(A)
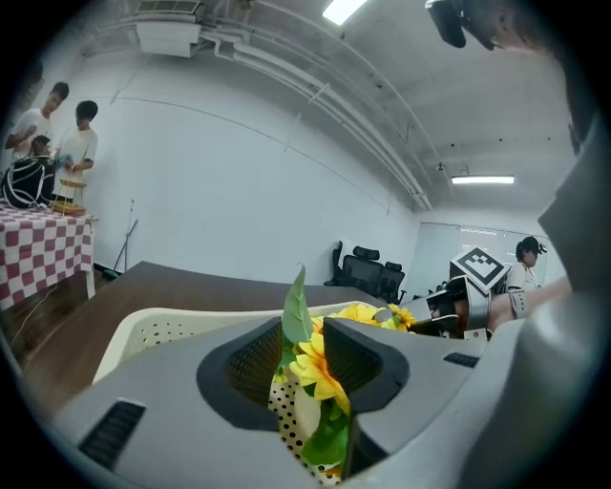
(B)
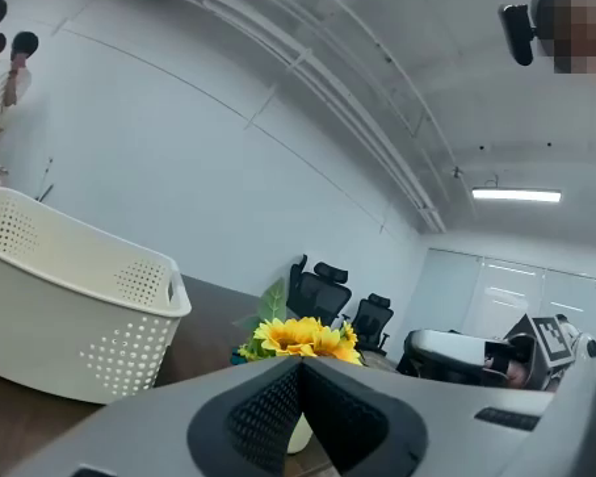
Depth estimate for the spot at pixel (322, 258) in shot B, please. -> 8.0 ft from the camera.
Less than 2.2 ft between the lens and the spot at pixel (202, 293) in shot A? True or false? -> True.
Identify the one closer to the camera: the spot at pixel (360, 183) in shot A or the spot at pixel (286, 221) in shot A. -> It's the spot at pixel (286, 221) in shot A.
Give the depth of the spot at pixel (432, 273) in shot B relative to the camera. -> It's roughly 10.4 ft from the lens.
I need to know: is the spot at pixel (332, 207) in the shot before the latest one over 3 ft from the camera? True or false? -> True.
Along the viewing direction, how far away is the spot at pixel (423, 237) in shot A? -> 10.0 ft or so.
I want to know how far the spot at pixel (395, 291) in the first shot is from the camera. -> That's 7.6 ft.
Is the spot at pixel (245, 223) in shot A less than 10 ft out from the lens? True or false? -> True.
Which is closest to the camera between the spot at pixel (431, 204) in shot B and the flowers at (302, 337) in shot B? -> Closer: the flowers at (302, 337) in shot B
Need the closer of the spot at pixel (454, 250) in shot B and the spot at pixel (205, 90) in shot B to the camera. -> That's the spot at pixel (205, 90) in shot B.
